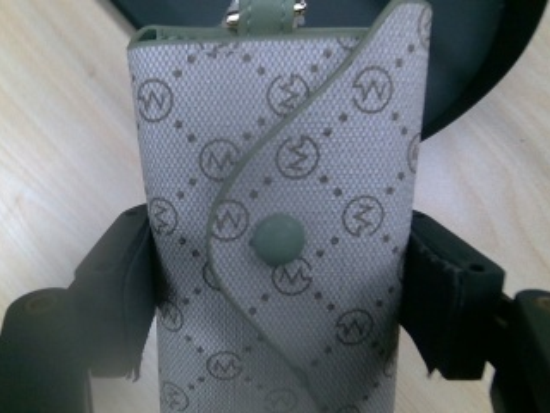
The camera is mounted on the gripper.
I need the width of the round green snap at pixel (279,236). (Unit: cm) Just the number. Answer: 1.0
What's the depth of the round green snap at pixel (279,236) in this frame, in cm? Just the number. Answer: 7.2
